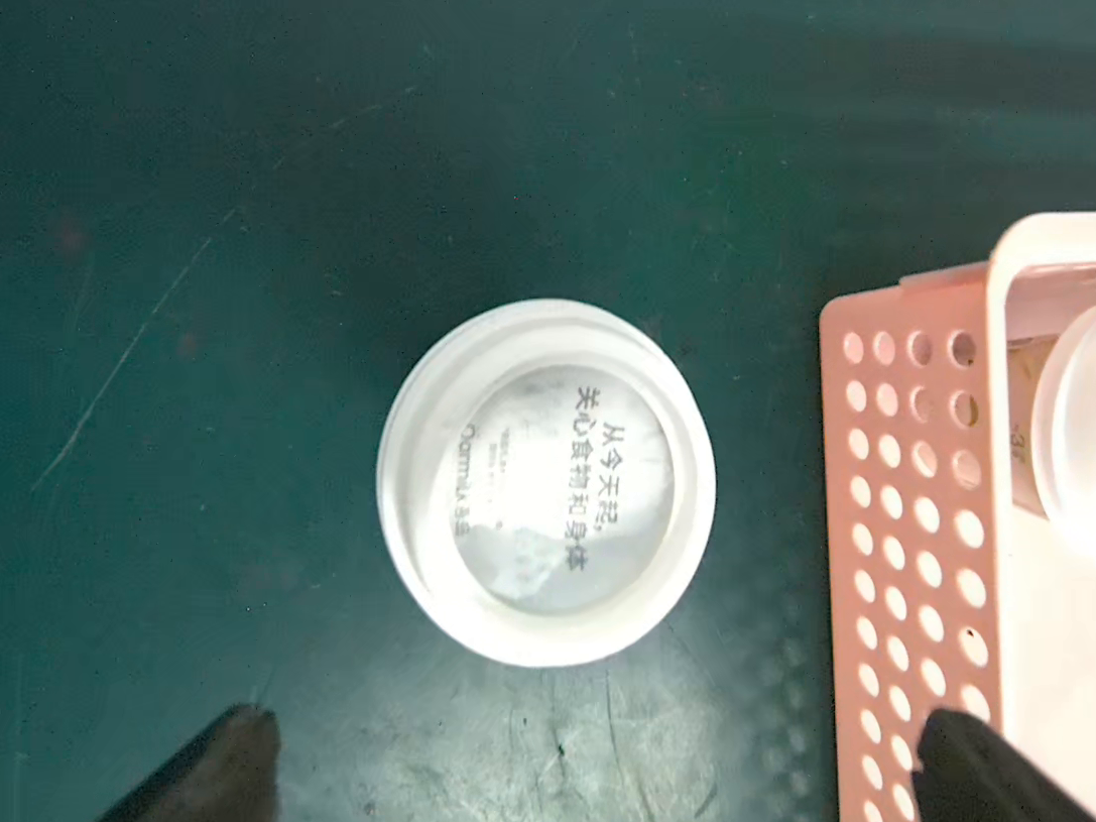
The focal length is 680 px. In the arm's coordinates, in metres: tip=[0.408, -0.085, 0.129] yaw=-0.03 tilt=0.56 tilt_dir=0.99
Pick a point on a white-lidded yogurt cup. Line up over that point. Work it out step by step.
White-lidded yogurt cup: pixel (546, 481)
Spot straight below the gripper: (534, 634)
Gap right in the image ≈ 0.004 m
Gap up in the image ≈ 0.028 m
Image right, in the arm's axes = (cos(yaw), sin(yaw)) = (cos(-0.03), sin(-0.03)) = (1.000, -0.030)
Image up, in the arm's axes = (-sin(yaw), cos(yaw)) = (0.030, 1.000)
Move = gap right × image right + gap up × image up = 0.004 × (1.000, -0.030) + 0.028 × (0.030, 1.000) = (0.005, 0.028) m
New position = tip + move = (0.408, -0.085) + (0.005, 0.028) = (0.413, -0.057) m
Distance to move = √(0.005² + 0.028²) = 0.028 m
Lined up before moving (within 0.02 m)? 0.028 ≥ 0.02, so no
